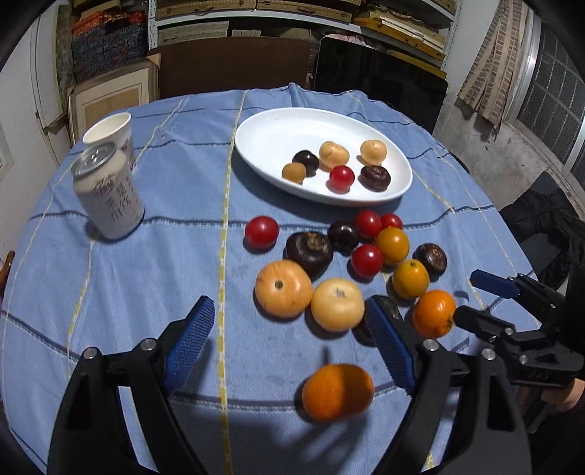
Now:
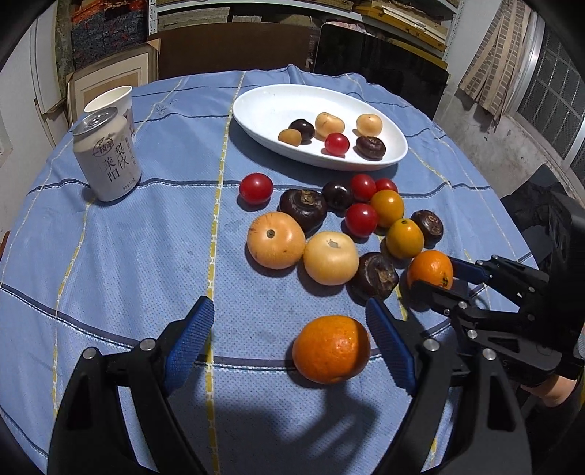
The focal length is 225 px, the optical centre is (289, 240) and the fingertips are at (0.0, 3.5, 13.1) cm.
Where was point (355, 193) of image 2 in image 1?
[361, 231]
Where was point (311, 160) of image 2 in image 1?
[316, 197]
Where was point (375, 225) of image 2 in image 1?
[381, 265]
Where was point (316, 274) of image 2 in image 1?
[323, 322]
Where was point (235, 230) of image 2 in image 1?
[242, 275]
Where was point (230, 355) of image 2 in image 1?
[243, 398]
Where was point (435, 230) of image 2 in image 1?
[439, 264]
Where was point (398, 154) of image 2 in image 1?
[403, 185]
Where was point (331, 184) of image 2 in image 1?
[337, 224]
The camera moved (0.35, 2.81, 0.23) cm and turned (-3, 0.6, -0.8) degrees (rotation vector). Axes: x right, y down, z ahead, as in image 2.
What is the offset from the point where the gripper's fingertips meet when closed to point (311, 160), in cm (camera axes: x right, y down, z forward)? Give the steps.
Match in image 1: (316, 197)
Lens distortion: too large to triangulate
Depth by eye ≈ 21.8 cm
Right of the camera ≈ 2.3 cm
Down from the camera ≈ -8.2 cm
From the fingertips = (right, down, depth) − fingertips = (2.3, -8.2, 21.8) − (0.0, 3.5, 13.1) = (2.3, -11.7, 8.7) cm
If I closed now, would that point be between the fingertips? no
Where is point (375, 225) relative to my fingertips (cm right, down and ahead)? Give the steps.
Match in image 1: (381, 265)
Lens distortion: too large to triangulate
Depth by eye ≈ 19.3 cm
Right of the camera ≈ 7.8 cm
Down from the camera ≈ -1.4 cm
From the fingertips = (right, down, depth) − fingertips = (7.8, -1.4, 19.3) − (0.0, 3.5, 13.1) = (7.8, -4.9, 6.2) cm
If I closed now, would that point be between the fingertips? no
